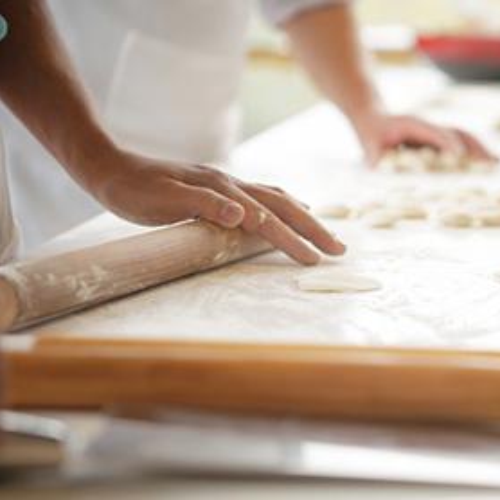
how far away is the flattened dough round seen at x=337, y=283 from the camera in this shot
150 centimeters.
